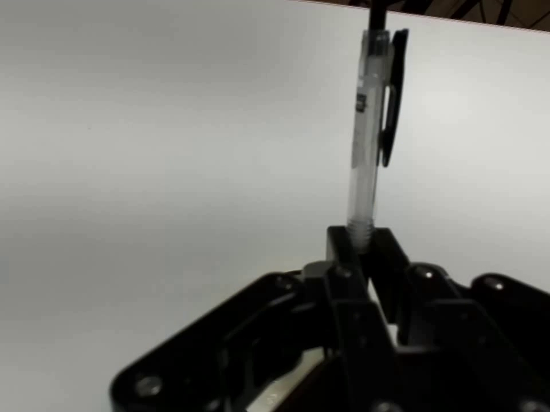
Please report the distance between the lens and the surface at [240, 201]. 337 mm
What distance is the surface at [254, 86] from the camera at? 350 mm
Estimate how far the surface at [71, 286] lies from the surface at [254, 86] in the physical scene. 210 mm
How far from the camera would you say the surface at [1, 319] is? 300 mm
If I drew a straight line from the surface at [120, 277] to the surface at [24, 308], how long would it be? 66 mm
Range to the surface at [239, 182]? 339 mm
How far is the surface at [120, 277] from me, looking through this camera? 316 mm
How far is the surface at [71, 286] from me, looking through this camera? 309 mm
